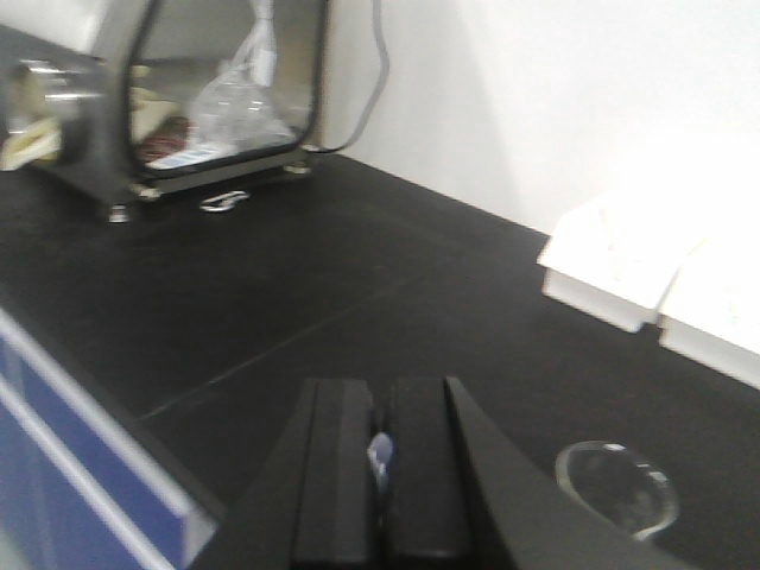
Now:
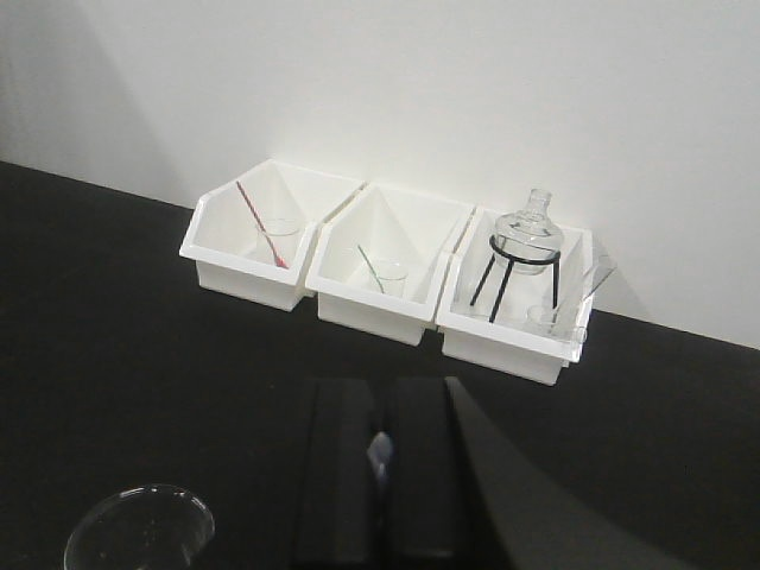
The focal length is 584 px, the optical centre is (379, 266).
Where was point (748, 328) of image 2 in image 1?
out of view
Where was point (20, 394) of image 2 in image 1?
[427, 352]
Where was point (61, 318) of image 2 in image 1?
[440, 298]
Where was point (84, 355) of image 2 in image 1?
[465, 332]
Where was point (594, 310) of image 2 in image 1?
out of view
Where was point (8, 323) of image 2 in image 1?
[403, 294]
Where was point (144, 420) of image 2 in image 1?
[525, 396]
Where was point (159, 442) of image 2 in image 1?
[542, 417]
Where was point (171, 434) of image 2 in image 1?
[550, 413]
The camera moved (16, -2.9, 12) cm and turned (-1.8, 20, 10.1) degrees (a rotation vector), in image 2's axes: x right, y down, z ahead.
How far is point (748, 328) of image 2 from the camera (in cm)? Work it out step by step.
Match in image 1: out of view, so can't triangulate
Depth by eye ≈ 75.1 cm
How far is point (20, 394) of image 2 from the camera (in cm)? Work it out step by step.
Match in image 1: (427, 352)
Lens distortion: small
Corrected for the turn = (427, 352) rotated by (1.8, -20, -10.1) degrees = (234, 344)
Shift in x = 234 - 20 = 214 px
Pixels from centre = 234 - 379 = -145 px
Depth = (focal length · move right - pixels from centre · move ahead) / shift = (584 · 16 - (-145) · 12) / 214 = (9344 - (-1740)) / 214 = 11084 / 214 = 51.8 cm
